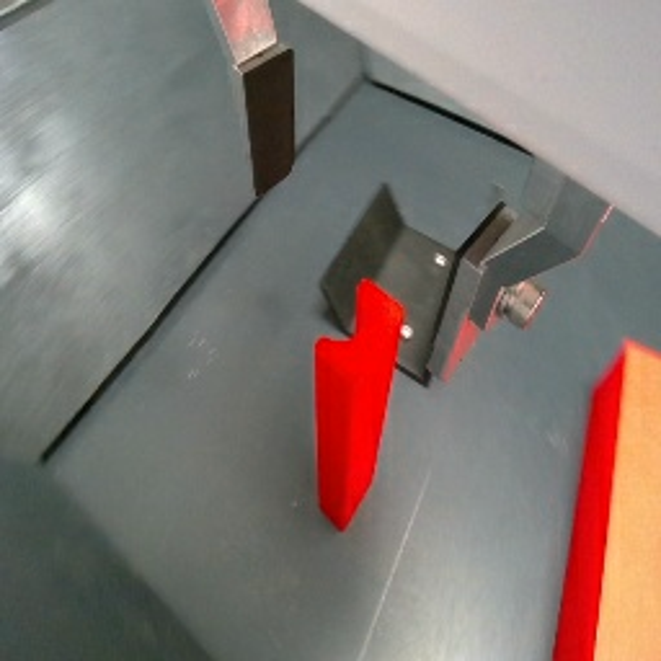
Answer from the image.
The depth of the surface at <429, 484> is 30 cm.
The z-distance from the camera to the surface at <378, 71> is 54 cm.
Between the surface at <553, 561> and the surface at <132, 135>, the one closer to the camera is the surface at <553, 561>.
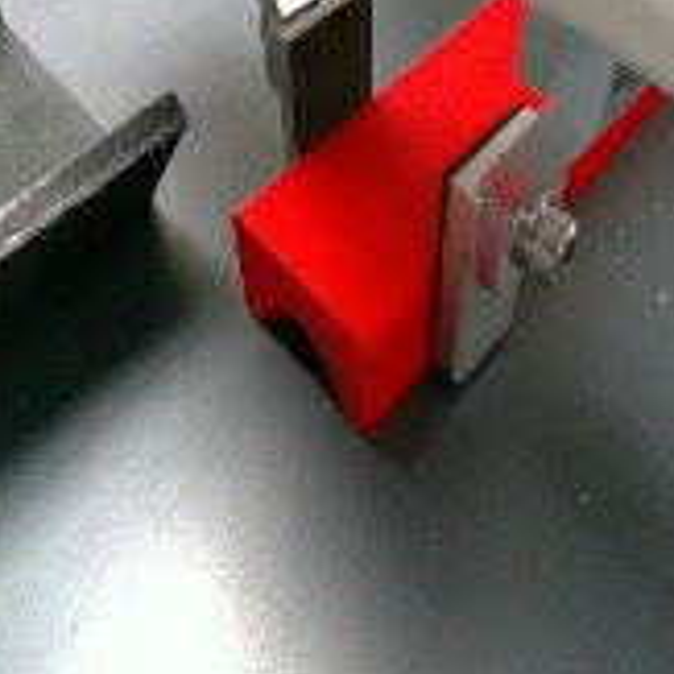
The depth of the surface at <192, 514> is 13 cm.
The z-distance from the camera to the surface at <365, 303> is 13 cm.
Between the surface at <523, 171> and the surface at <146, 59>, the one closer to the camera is the surface at <523, 171>.
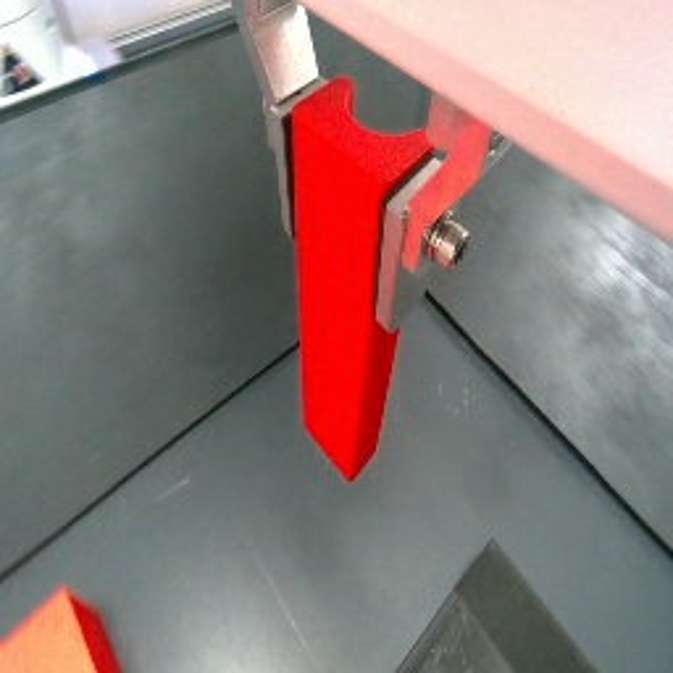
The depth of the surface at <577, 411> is 35 cm.
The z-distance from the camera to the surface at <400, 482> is 34 cm.
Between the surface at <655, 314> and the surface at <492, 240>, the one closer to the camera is the surface at <655, 314>.
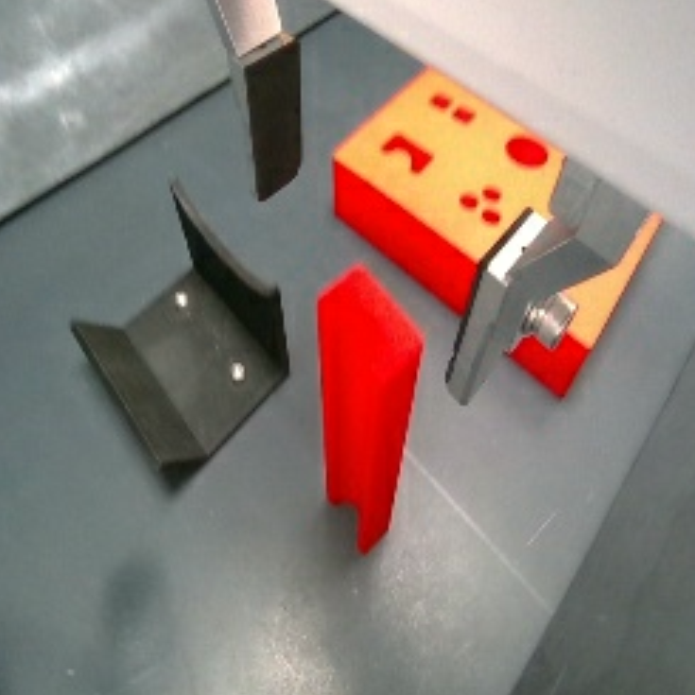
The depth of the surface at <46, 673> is 25 cm.
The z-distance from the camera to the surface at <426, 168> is 37 cm.
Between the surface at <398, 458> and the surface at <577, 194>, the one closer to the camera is the surface at <577, 194>.
